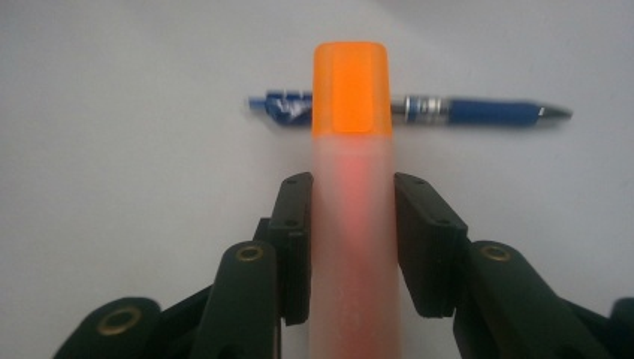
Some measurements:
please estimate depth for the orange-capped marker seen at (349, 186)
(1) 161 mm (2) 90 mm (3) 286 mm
2
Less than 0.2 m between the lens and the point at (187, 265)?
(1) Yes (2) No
1
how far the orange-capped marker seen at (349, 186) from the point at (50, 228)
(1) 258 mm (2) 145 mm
2
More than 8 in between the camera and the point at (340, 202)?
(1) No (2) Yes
1
